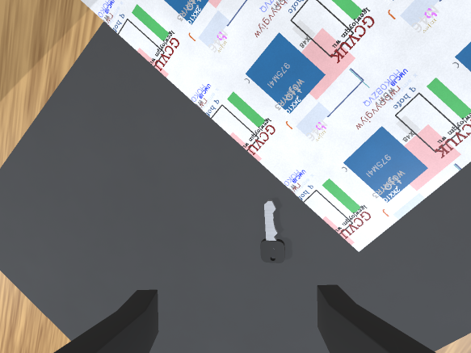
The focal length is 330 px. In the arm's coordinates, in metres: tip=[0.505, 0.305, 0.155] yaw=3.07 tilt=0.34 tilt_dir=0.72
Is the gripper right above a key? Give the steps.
Key: at (271, 241)
Going straight down, the gripper lands at: (266, 225)
Gap right in the picture ≈ 0.004 m
Gap up in the picture ≈ -0.012 m
Picture right, in the arm's axes = (cos(yaw), sin(yaw)) = (cos(3.07), sin(3.07)) = (-0.997, 0.072)
Picture up, in the arm's axes = (-sin(yaw), cos(yaw)) = (-0.072, -0.997)
Move = gap right × picture right + gap up × picture up = 0.004 × (-0.997, 0.072) + (-0.012) × (-0.072, -0.997) = (-0.003, 0.012) m
Goal = tip + move = (0.505, 0.305) + (-0.003, 0.012) = (0.502, 0.317) m
Length of the move = √((-0.003)² + 0.012²) = 0.012 m
Lined up (within 0.02 m)? 0.012 < 0.02, so yes
